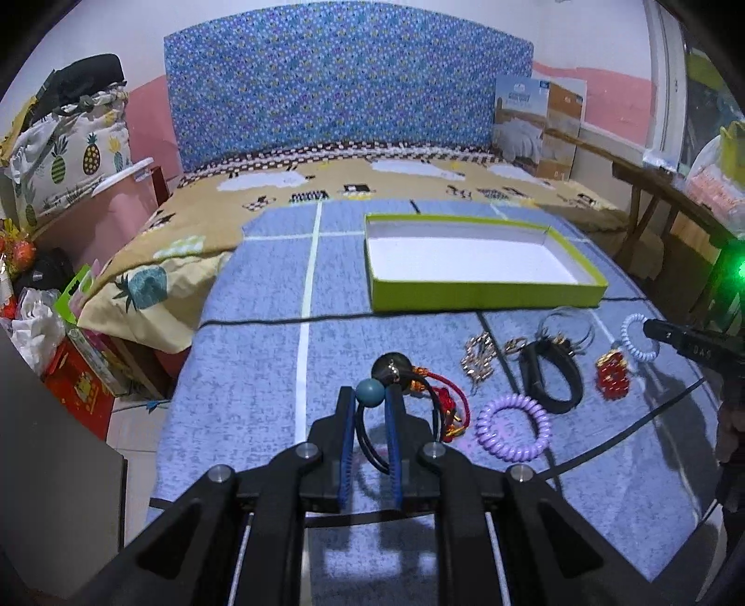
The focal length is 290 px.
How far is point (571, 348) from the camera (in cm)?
20.5
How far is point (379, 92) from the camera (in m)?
1.06
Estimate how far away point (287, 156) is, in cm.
107.9
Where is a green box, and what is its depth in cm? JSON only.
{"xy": [430, 261], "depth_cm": 31.5}
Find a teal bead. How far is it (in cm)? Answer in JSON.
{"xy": [371, 392], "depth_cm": 12.3}
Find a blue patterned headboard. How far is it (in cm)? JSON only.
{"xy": [420, 76], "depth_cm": 102.0}
